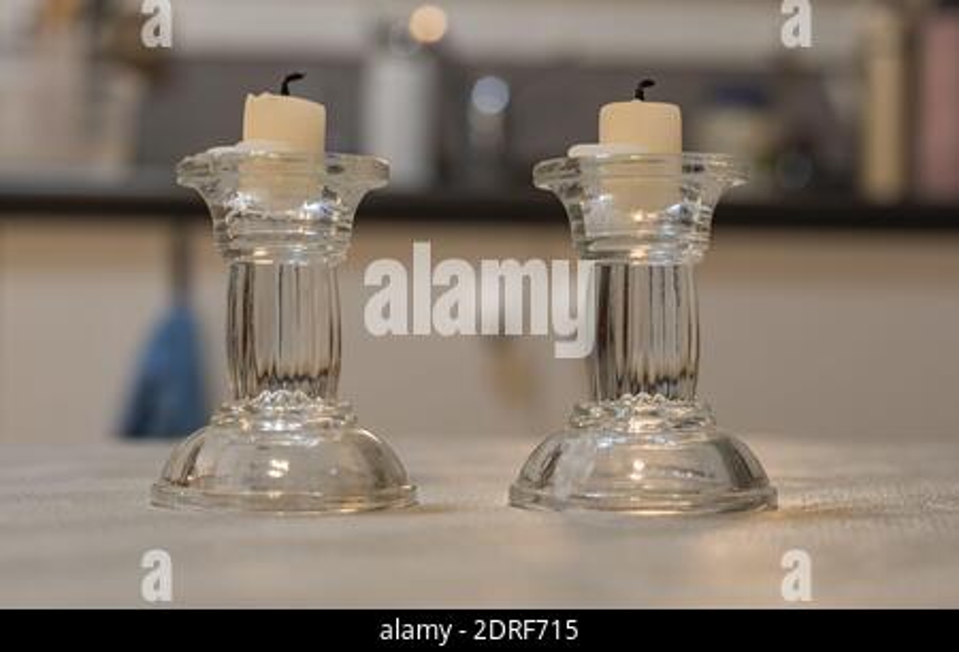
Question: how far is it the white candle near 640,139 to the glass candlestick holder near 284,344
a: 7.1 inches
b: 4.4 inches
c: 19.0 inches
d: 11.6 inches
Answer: b: 4.4 inches

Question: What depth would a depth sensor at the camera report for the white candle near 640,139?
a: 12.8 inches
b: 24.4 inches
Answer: b: 24.4 inches

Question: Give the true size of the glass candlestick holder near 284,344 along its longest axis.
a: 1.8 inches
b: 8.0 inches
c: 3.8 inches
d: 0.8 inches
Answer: c: 3.8 inches

